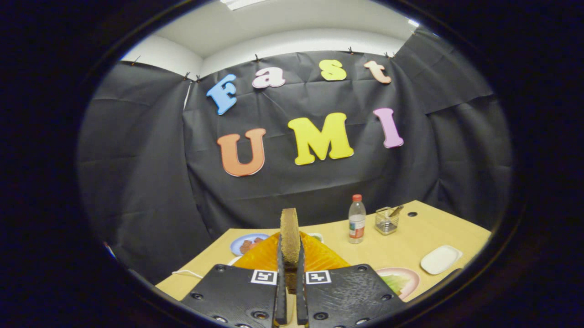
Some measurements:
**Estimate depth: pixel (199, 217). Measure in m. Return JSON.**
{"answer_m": 0.752}

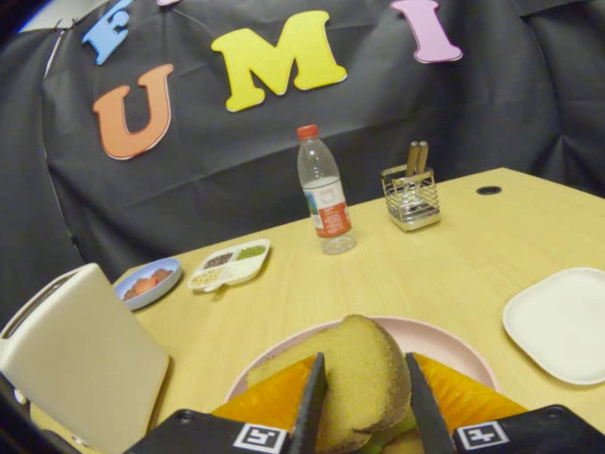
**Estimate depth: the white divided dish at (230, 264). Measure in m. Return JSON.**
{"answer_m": 0.533}

